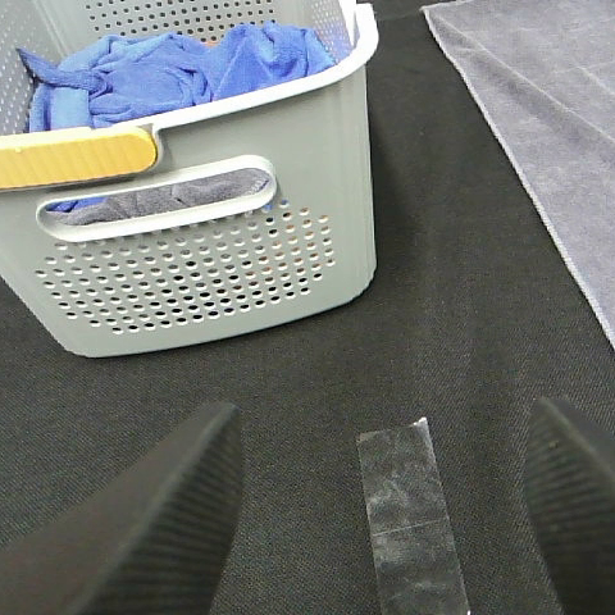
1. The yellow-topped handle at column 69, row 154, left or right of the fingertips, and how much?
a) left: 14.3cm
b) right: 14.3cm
a)
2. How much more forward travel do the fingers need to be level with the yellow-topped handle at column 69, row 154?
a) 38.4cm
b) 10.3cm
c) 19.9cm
c)
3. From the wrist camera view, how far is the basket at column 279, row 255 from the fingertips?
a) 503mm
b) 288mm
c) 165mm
b)
